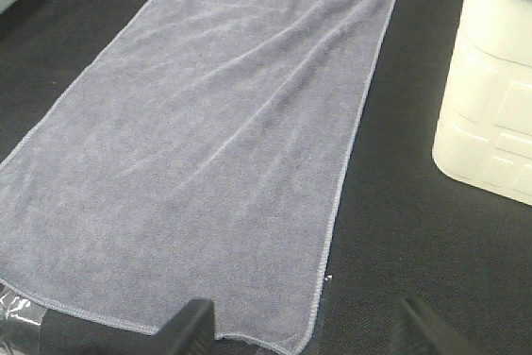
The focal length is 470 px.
Do we move right or left to line up with the white bin seen at (521, 131)?

right

How far must I push the gripper forward so the fingertips line up with the white bin seen at (521, 131)? [centimetres] A rough figure will do. Digits only.

25

